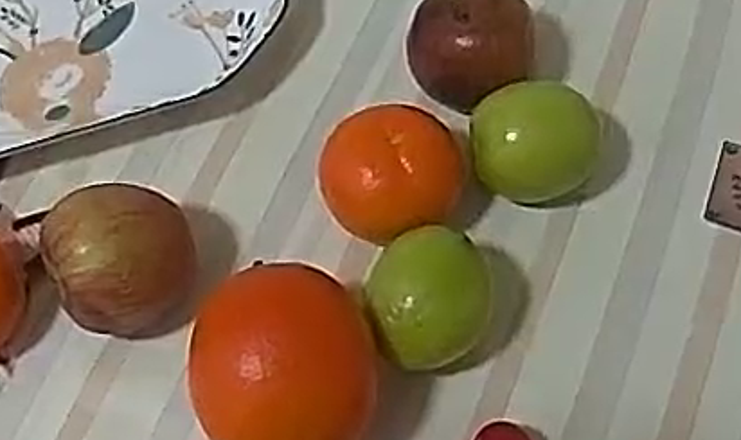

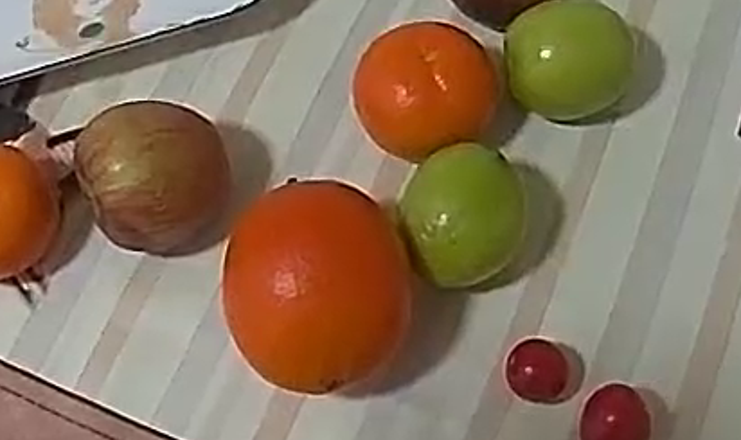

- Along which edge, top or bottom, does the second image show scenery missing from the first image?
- bottom
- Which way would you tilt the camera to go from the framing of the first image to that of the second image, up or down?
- down
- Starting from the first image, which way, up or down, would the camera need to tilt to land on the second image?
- down
